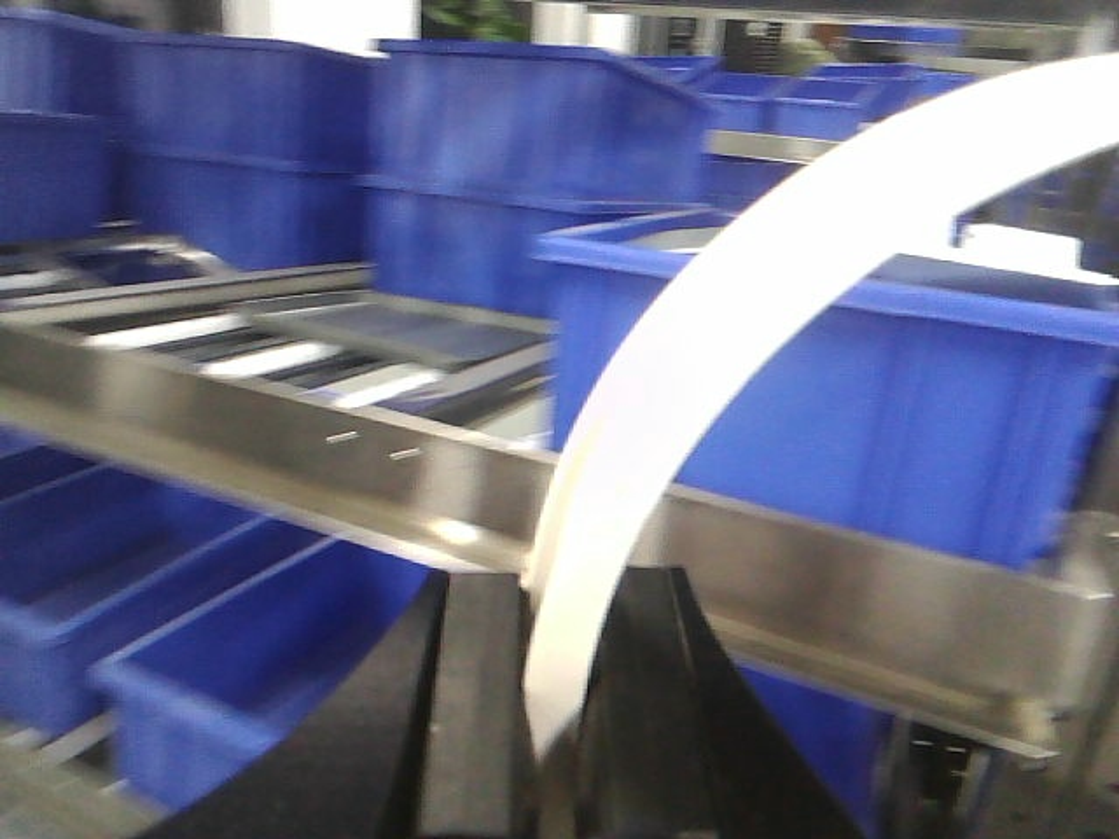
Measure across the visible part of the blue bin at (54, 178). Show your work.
Real size: about 16.7 cm
Edges: (54, 116), (54, 236)
Size in pixels = 236 - 116 = 120 px
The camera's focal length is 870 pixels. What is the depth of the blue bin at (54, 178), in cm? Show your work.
Distance from the camera = focal length * real size / size in pixels = 870 * 16.7 / 120 = 121.1 cm
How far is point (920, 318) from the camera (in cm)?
48.6
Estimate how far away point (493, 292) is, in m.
1.091
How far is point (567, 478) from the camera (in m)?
0.101
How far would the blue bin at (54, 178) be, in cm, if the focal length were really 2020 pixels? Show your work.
Distance from the camera = focal length * real size / size in pixels = 2020 * 16.7 / 120 = 281.1 cm
